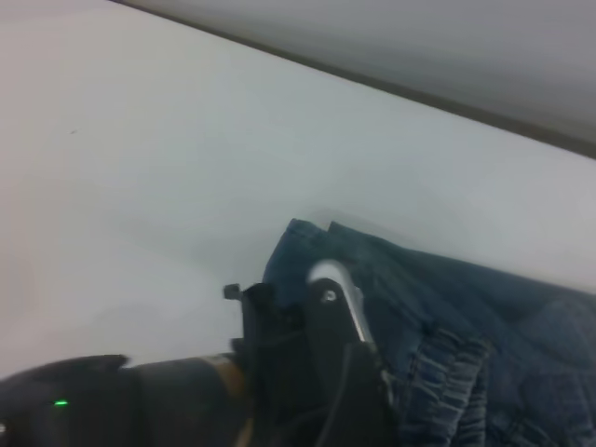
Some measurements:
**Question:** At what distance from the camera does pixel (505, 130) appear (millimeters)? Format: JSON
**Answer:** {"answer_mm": 504}

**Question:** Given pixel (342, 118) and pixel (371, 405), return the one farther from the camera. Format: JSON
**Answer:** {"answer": "pixel (342, 118)"}

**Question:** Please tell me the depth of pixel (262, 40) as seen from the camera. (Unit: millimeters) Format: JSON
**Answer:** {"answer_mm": 680}

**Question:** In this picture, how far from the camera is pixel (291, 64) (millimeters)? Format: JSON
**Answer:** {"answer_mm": 605}

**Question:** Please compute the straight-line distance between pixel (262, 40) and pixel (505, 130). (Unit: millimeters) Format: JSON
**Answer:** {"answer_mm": 317}

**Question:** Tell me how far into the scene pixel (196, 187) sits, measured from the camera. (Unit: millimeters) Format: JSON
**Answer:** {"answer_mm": 585}

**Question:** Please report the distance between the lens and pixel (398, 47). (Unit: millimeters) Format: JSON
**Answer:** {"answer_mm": 564}

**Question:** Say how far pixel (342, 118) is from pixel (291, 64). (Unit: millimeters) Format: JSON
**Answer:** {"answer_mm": 93}

